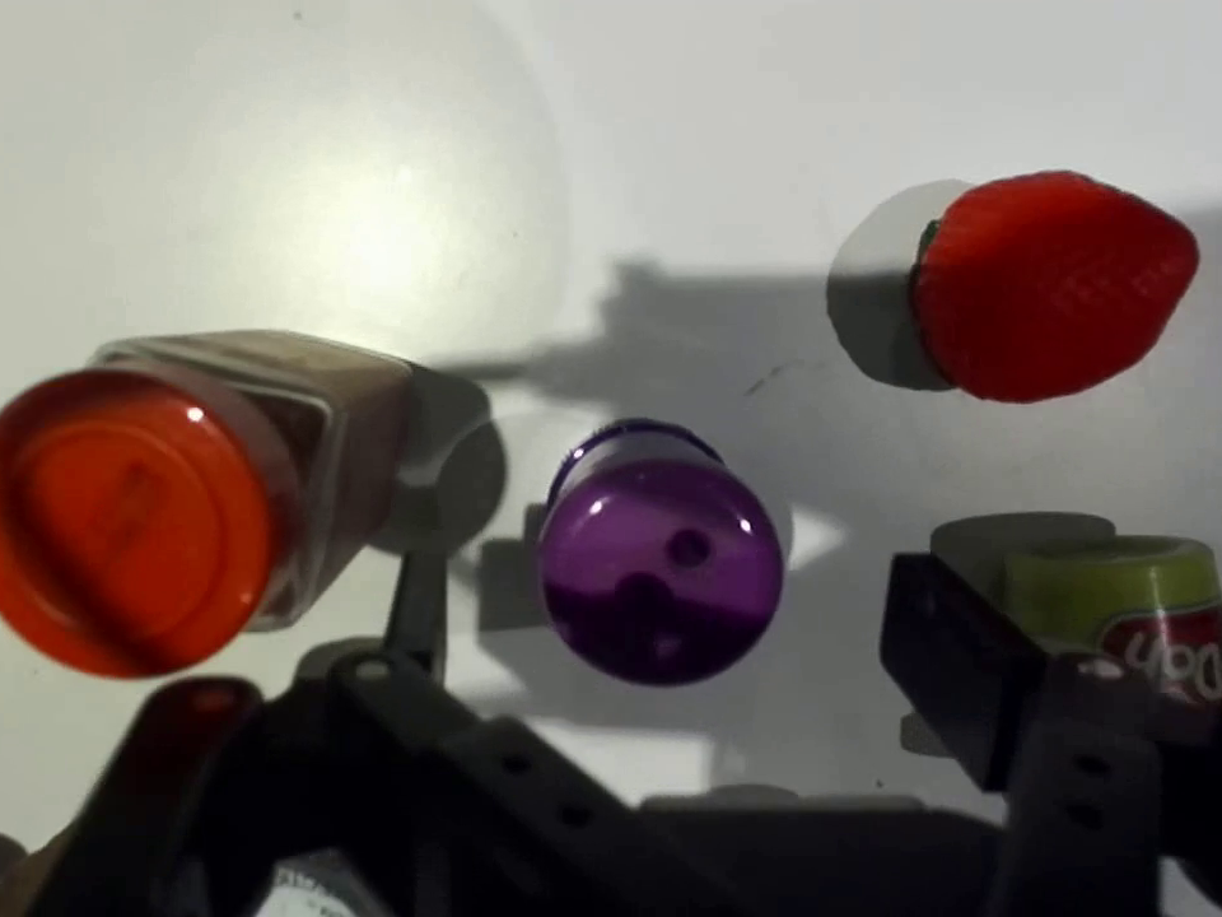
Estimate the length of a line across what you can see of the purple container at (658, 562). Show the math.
Real size ≈ 4.4 cm
Edge pixels: (566, 644), (737, 478)
Size in pixels = √((737 − 566)² + (644 − 478)²) = 238 px
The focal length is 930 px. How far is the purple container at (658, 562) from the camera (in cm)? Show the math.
Distance = focal length × real size ÷ size in pixels = 930 × 4.4 ÷ 238 = 17.2 cm
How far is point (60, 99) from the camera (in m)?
0.226
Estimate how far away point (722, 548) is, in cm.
16.7
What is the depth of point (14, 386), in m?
0.239
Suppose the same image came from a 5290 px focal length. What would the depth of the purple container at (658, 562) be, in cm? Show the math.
Distance = focal length × real size ÷ size in pixels = 5290 × 4.4 ÷ 238 = 97.8 cm
